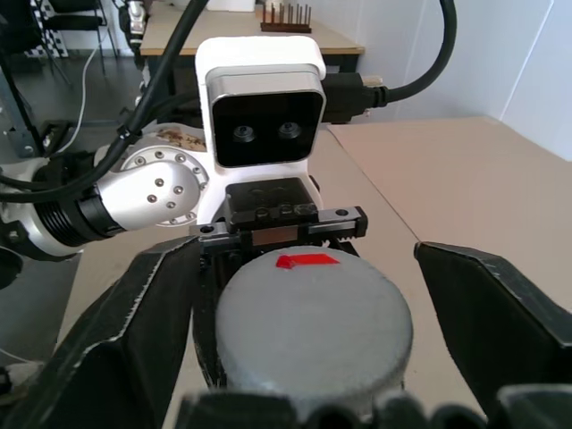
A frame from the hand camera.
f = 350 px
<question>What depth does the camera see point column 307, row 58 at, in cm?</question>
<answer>about 12.8 centimetres</answer>
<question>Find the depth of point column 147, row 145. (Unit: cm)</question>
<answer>about 21.5 centimetres</answer>
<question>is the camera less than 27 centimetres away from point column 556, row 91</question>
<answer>no</answer>
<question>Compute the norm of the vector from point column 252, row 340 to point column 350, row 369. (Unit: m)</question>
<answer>about 0.022 metres</answer>
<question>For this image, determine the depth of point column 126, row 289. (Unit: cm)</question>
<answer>about 6.6 centimetres</answer>
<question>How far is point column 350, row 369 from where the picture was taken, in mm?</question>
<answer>about 73 millimetres</answer>
